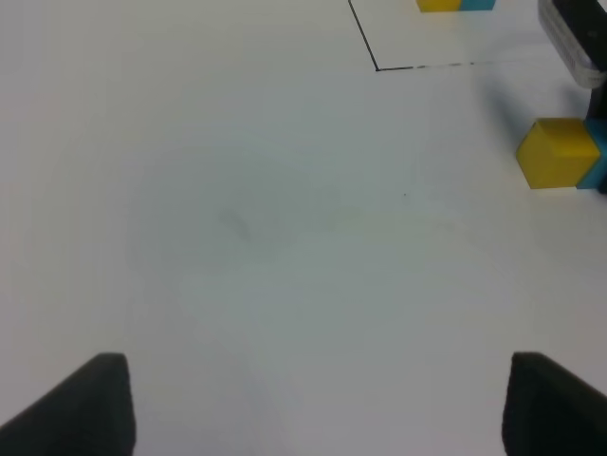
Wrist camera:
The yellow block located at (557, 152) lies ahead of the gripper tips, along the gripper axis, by 31.9 cm.
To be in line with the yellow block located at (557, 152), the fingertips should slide 18.4 cm right.
